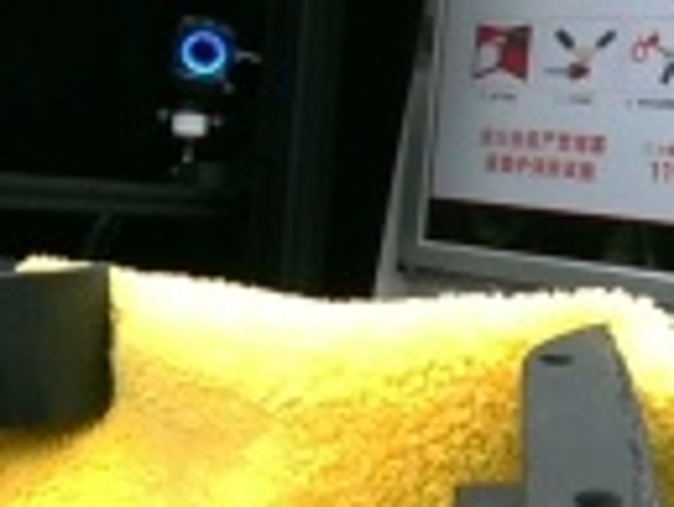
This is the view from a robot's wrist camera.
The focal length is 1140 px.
Please verify whether the lens is less than 2.5 meters from the point at [389, 159]. (Y/N) Answer: Y.
Depth reading at the towel at [258, 483]? Answer: 0.15 meters.
Taking 2.6 meters as the threshold, is the point at [640, 60] beyond it from the camera? (Y/N) Answer: N.
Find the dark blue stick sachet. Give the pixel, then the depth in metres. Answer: I'd need a view that shows the dark blue stick sachet, and this one doesn't.
